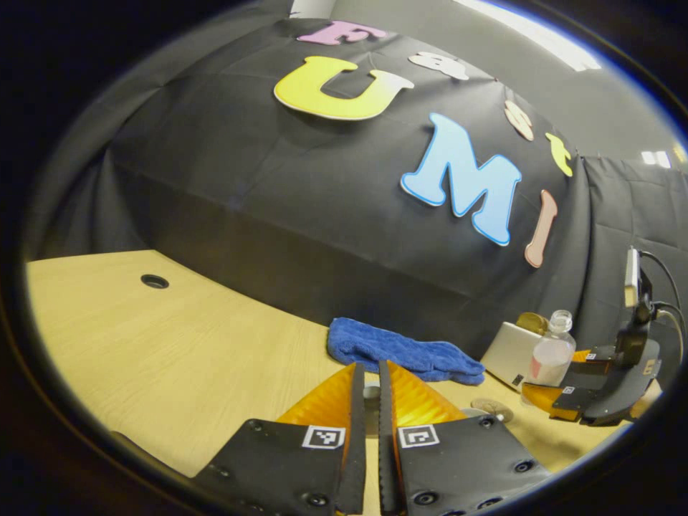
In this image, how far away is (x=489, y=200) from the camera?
1.767 feet

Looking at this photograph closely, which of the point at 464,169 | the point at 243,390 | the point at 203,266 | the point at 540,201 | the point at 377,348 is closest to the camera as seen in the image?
the point at 243,390

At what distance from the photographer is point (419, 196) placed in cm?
50.3

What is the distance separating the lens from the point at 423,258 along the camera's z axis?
51.5 centimetres

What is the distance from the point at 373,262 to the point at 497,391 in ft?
1.490

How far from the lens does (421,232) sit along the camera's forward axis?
1.674 feet

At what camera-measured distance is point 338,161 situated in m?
0.474

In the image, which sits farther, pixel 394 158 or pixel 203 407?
pixel 394 158

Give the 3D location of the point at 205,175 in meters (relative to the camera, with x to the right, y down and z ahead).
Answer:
(-0.330, -0.218, 0.435)

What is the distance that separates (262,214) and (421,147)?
16.86 inches

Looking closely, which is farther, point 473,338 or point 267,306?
point 473,338

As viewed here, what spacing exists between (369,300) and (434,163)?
16.58 inches

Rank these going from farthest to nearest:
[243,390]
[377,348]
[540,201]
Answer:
[540,201]
[377,348]
[243,390]

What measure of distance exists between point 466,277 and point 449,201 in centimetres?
23.3

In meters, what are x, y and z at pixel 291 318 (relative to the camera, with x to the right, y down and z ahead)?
(-0.115, 0.146, 0.467)

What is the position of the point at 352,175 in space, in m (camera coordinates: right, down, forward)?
(0.017, -0.209, 0.480)

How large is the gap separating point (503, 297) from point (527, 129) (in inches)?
32.03

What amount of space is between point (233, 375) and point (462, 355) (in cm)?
51.5

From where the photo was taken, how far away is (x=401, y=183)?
49.5cm

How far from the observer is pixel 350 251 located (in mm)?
489

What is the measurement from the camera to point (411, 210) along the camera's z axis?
0.503m

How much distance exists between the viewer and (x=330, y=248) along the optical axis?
483 mm

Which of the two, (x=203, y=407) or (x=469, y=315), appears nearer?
(x=203, y=407)
